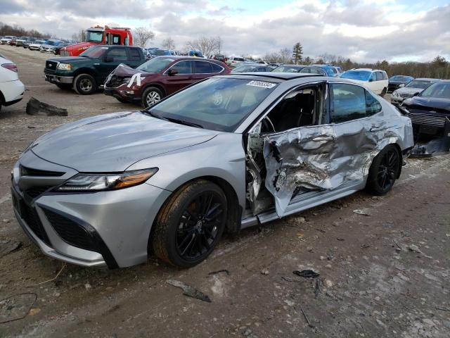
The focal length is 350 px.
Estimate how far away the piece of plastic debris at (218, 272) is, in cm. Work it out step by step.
Edge pixels: (208, 273), (229, 272)
Actual size ≈ 18.0 cm
Apparent size = sqrt((229 - 208)^2 + (273 - 272)^2) = 21 px
Depth = focal length * actual size / apparent size = 350 * 18.0 / 21 = 300.0 cm
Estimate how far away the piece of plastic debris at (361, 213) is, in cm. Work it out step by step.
Edge pixels: (353, 210), (370, 214)
Actual size ≈ 22.3 cm
Apparent size = sqrt((370 - 353)^2 + (214 - 210)^2) = 17 px
Depth = focal length * actual size / apparent size = 350 * 22.3 / 17 = 459.1 cm
